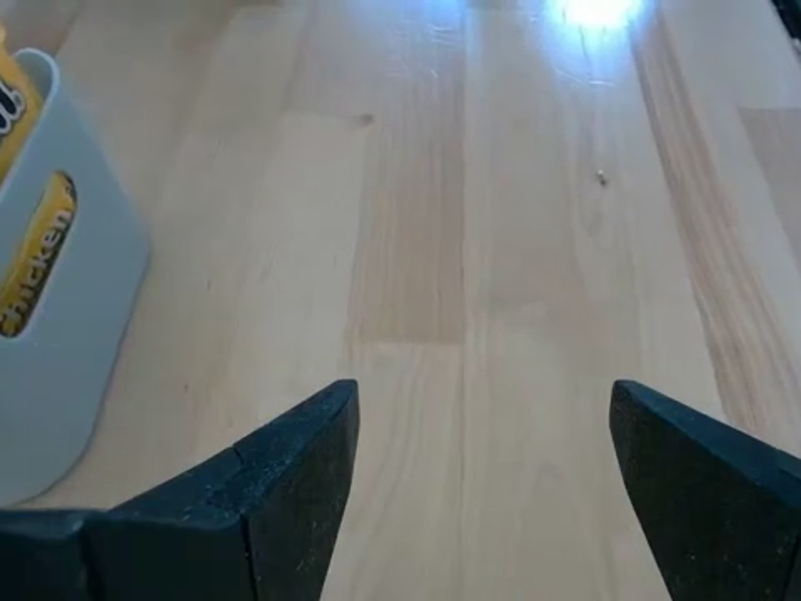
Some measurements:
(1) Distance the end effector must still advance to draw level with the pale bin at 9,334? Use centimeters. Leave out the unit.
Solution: 4.3
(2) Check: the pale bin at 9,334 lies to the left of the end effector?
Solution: yes
